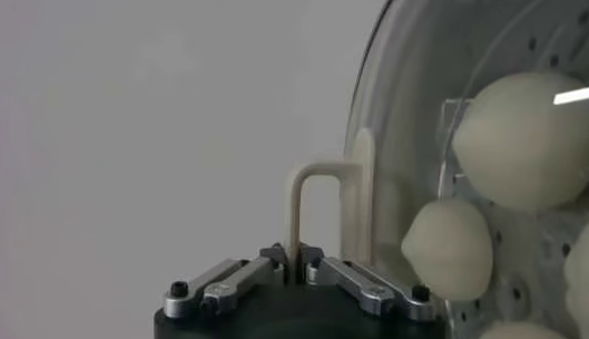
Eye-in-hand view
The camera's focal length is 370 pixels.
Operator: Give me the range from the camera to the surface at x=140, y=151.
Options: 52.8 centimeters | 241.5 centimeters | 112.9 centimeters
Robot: 52.8 centimeters
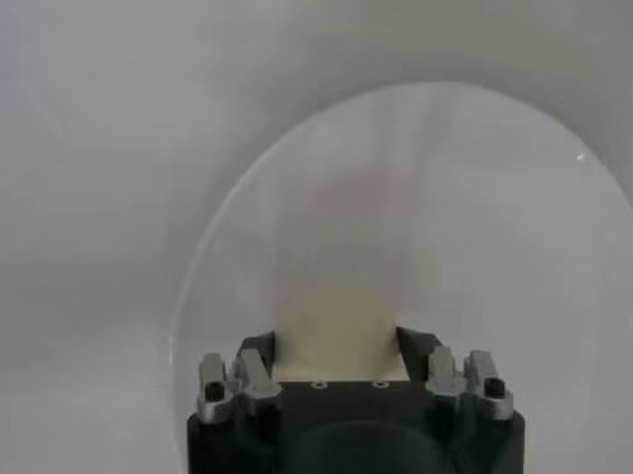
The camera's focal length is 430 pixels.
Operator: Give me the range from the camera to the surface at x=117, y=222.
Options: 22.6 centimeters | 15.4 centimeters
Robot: 22.6 centimeters
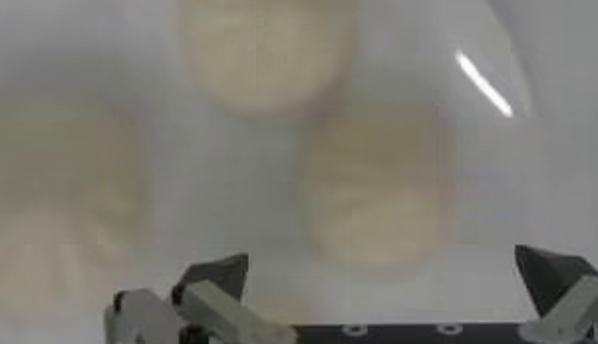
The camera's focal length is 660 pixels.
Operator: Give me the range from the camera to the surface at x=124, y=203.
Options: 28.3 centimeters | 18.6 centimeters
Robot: 28.3 centimeters
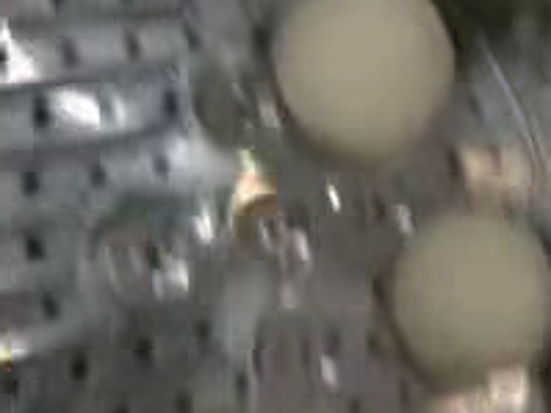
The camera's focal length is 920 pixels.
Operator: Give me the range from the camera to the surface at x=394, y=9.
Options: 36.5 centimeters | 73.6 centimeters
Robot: 36.5 centimeters
